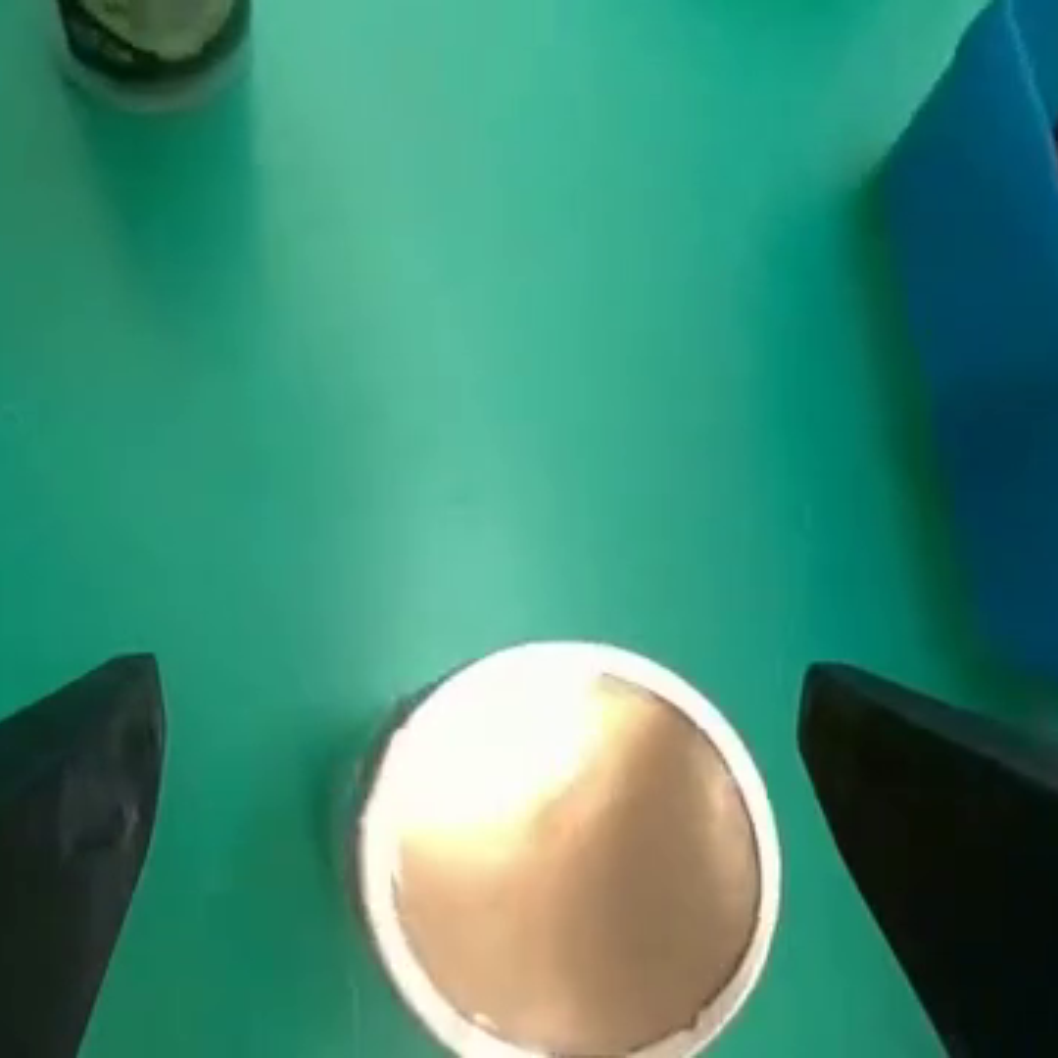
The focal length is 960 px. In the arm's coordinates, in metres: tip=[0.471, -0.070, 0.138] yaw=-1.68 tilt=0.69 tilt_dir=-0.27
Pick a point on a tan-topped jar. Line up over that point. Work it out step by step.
Tan-topped jar: pixel (562, 847)
Spot straight below the gripper: (455, 725)
Error right in the picture ~ 0.015 m
Error up in the picture ~ -0.015 m
Picture right, in the arm's axes = (cos(yaw), sin(yaw)) = (cos(-1.68), sin(-1.68)) = (-0.109, -0.994)
Picture up, in the arm's axes = (-sin(yaw), cos(yaw)) = (0.994, -0.109)
Move = error right * picture right + error up * picture up = 0.015 * (-0.109, -0.994) + (-0.015) * (0.994, -0.109) = (-0.017, -0.013) m
Target = tip + move = (0.471, -0.070) + (-0.017, -0.013) = (0.454, -0.083) m
Length of the move = sqrt((-0.017)**2 + (-0.013)**2) = 0.021 m
Lined up already (within 0.02 m)? 0.021 >= 0.02, so no
